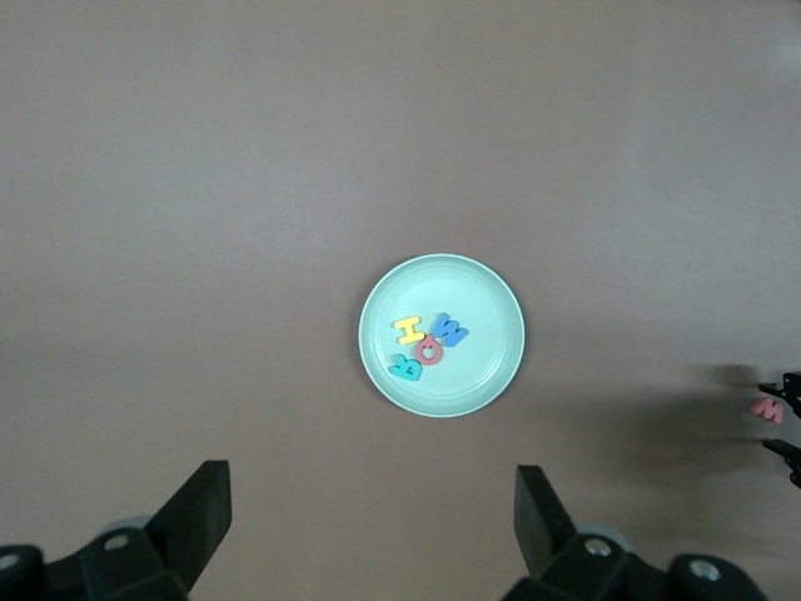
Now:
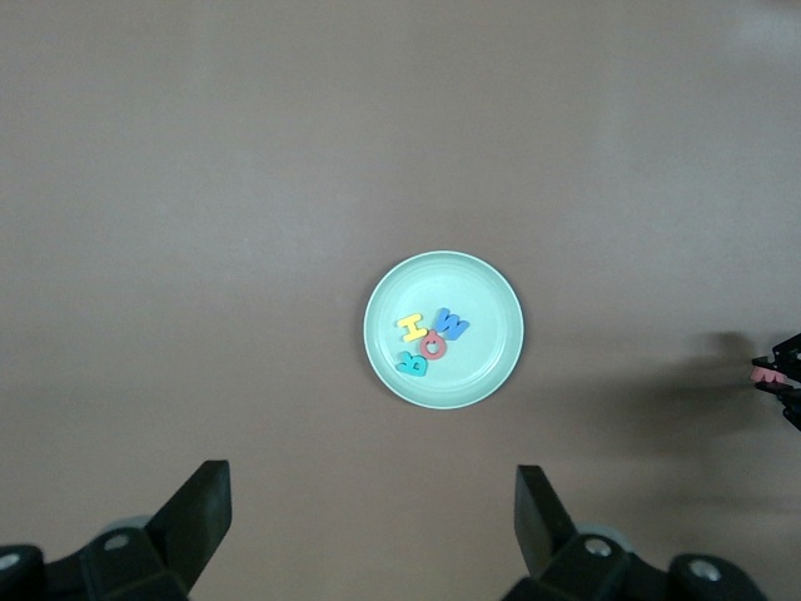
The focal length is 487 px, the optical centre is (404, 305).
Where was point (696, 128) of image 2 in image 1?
[723, 150]
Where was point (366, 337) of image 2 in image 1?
[360, 336]
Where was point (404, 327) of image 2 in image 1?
[401, 329]
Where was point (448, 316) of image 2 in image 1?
[448, 321]
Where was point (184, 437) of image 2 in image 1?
[164, 421]
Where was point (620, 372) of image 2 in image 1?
[619, 395]
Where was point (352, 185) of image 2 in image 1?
[360, 177]
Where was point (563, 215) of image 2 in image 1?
[577, 229]
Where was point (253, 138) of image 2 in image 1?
[261, 118]
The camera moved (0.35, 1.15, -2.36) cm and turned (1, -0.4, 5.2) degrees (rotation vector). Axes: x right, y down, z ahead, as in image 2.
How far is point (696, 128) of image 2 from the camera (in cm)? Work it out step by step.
Match in image 1: (723, 150)
Lens distortion: small
Corrected for the turn = (723, 150) rotated by (-1, 0.4, -5.2) degrees = (711, 130)
Disparity in x = 711 - 696 = 15 px
Pixels from centre = 711 - 404 = 307 px
Depth = (focal length * move right - pixels from centre * move ahead) / disparity = (487 * 0.35 - 307 * (-2.36)) / 15 = (170.45 - (-724.52)) / 15 = 894.97 / 15 = 59.7 cm
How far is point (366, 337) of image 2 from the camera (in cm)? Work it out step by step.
Match in image 1: (360, 336)
Lens distortion: small
Corrected for the turn = (360, 336) rotated by (-1, 0.4, -5.2) degrees = (367, 348)
Disparity in y = 348 - 337 = 11 px
Pixels from centre = 348 - 305 = 43 px
Depth = (focal length * move down - pixels from centre * move ahead) / disparity = (487 * 1.15 - 43 * (-2.36)) / 11 = (560.05 - (-101.48)) / 11 = 661.53 / 11 = 60.1 cm
